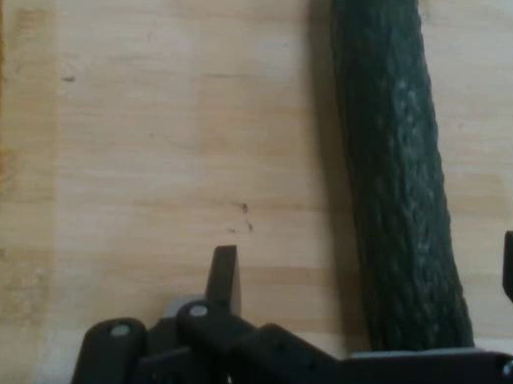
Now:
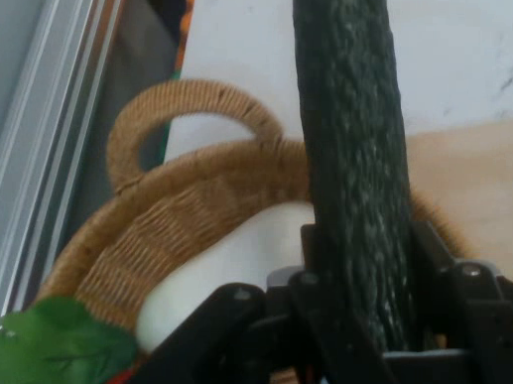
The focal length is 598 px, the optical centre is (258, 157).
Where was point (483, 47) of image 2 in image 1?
out of view
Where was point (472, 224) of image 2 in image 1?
[63, 8]
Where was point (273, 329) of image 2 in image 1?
moved
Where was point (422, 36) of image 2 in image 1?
out of view
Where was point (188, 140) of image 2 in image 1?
out of view
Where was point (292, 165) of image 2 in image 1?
out of view
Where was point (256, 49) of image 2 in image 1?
out of view
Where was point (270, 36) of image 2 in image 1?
out of view
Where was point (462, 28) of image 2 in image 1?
out of view
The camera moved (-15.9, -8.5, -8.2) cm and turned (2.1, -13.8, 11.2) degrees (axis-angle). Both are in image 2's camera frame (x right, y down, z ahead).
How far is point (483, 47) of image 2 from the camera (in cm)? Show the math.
Match in image 1: out of view, so can't triangulate
Depth: about 42.7 cm
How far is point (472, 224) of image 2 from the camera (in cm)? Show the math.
Match in image 1: (63, 8)
Lens distortion: small
Without the rotation = (63, 8) rotated by (-2.1, 13.8, -11.2) degrees = (192, 63)
Parallax in x = 192 - 472 = -280 px
Pixels from centre = 192 - 258 = -66 px
Depth = (focal length * move right - pixels from centre * move ahead) / parallax = (598 * (-15.9) - (-66) * (-8.2)) / (-280) = (-9508.2 - 541.2) / (-280) = -10049.4 / (-280) = 35.9 cm
